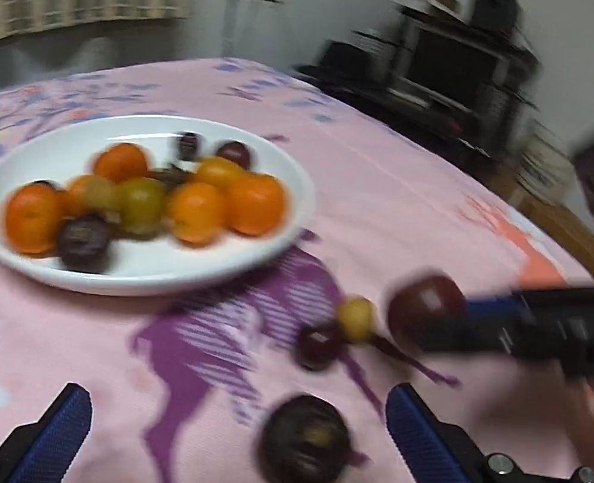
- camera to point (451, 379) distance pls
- about 0.198 m
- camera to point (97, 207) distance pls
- about 0.189 m
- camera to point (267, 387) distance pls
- about 0.170 m
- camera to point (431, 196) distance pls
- about 0.383 m
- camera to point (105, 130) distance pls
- about 0.318 m
